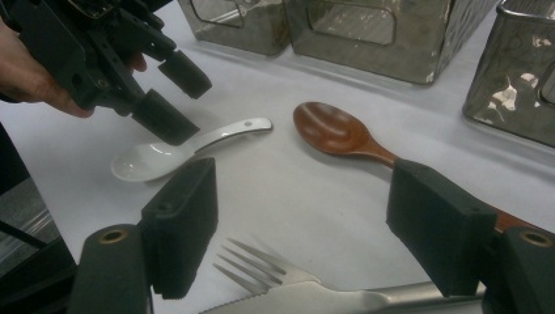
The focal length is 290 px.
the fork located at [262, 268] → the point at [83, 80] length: 5.9 in
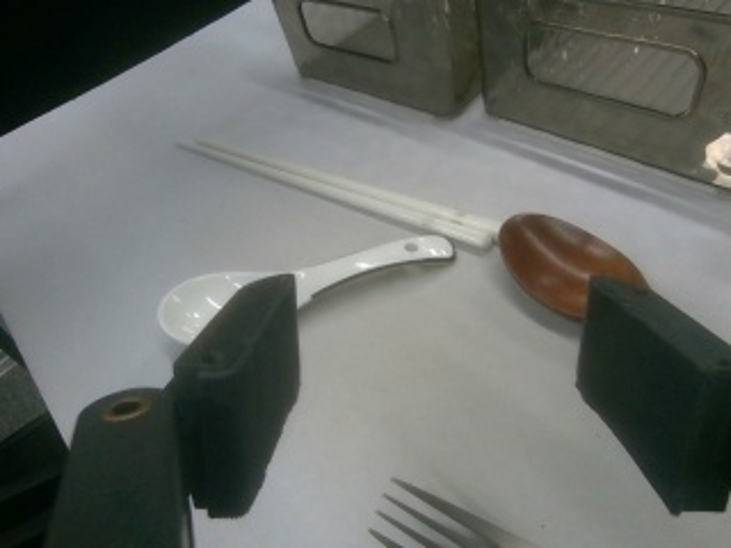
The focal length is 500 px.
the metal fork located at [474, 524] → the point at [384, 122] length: 9.4 in
